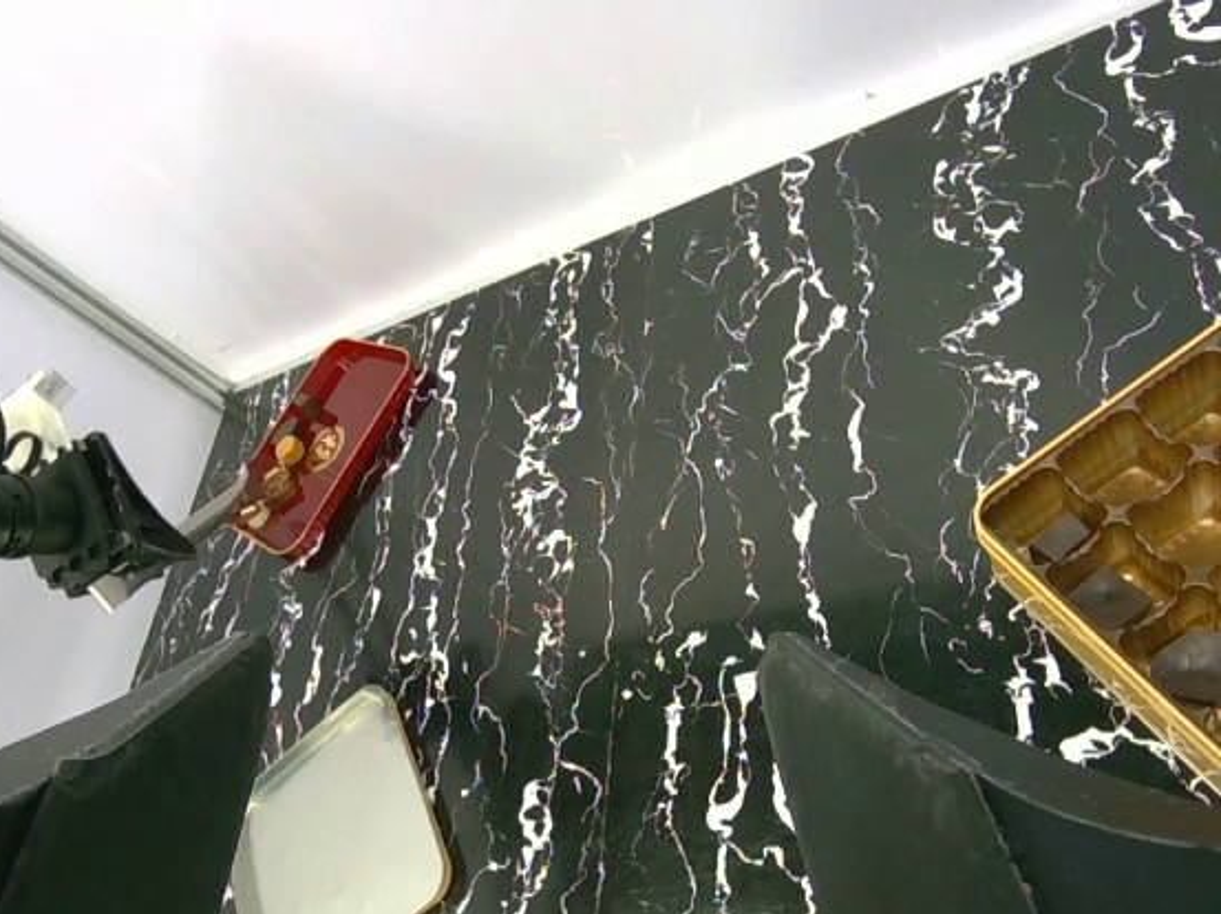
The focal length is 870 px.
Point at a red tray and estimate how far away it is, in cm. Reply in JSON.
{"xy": [354, 391], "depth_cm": 92.0}
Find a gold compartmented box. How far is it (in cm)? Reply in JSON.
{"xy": [1100, 530], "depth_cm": 41.0}
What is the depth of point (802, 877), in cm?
44.8
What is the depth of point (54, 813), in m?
0.08
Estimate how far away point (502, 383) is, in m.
0.78
